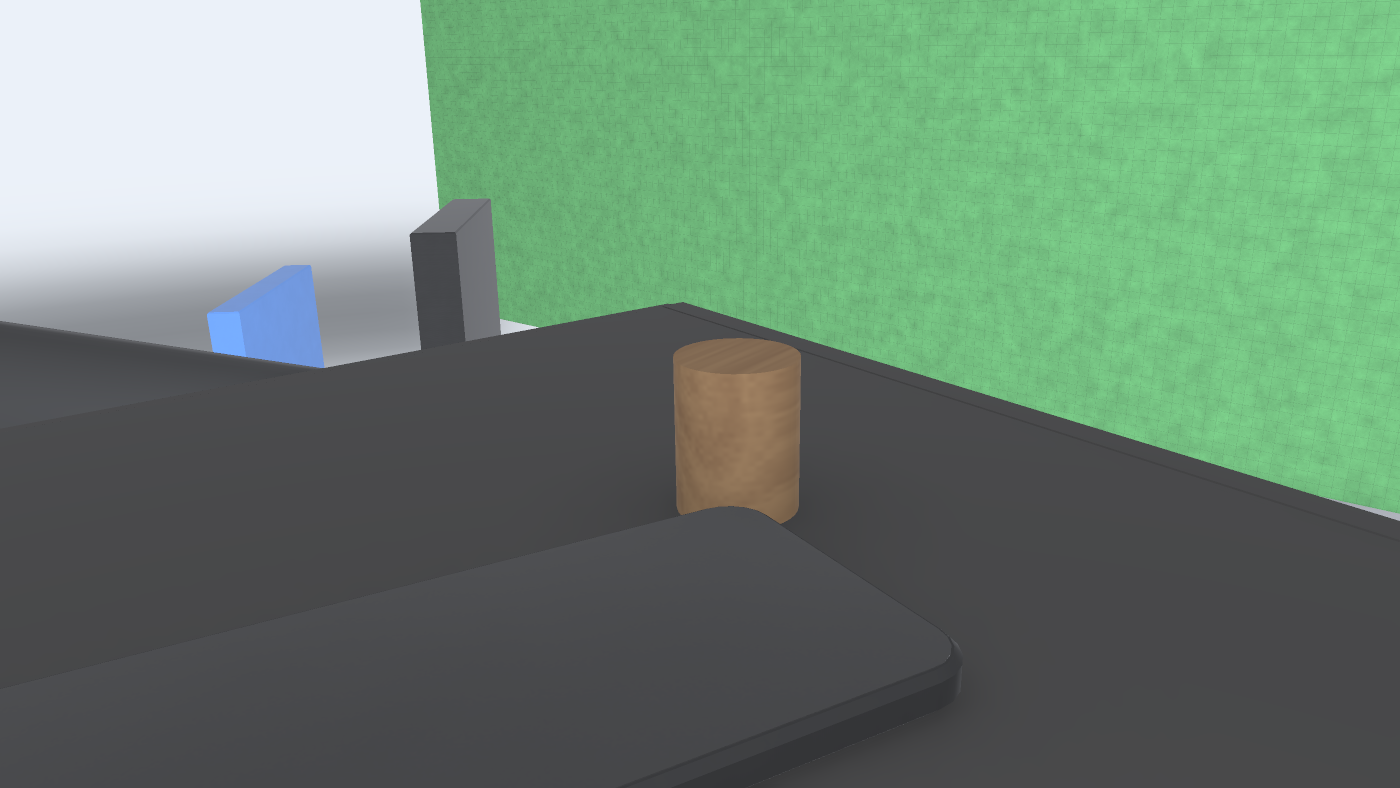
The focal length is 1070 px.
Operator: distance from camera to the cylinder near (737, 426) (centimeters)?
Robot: 23.3
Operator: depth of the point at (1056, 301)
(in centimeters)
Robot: 392.0
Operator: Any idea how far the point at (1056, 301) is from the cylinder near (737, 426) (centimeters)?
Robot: 392.2
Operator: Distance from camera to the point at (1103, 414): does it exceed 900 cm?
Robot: No
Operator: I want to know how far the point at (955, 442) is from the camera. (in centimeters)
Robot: 29.0
